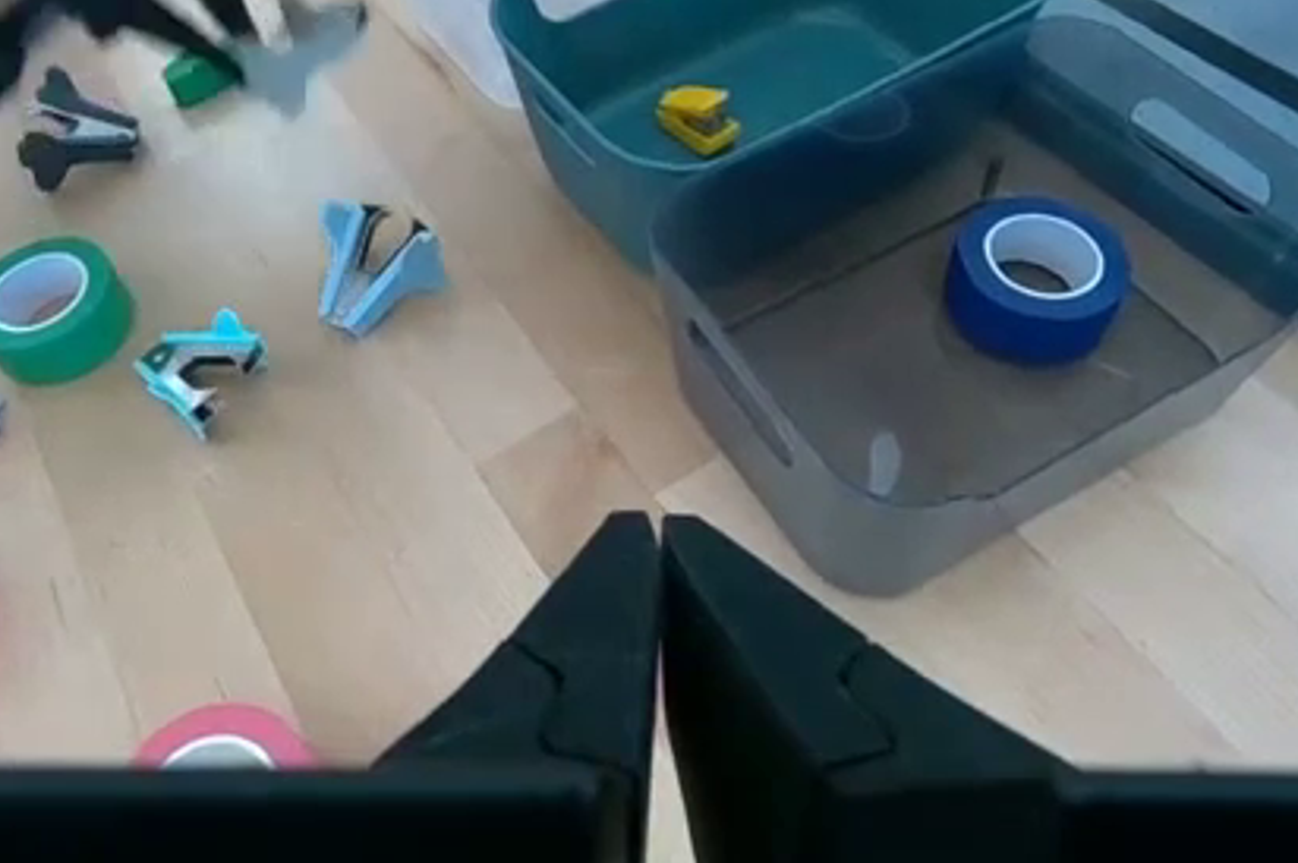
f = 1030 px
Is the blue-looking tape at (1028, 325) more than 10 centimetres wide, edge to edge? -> nope
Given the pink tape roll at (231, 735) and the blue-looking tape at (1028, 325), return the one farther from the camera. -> blue-looking tape
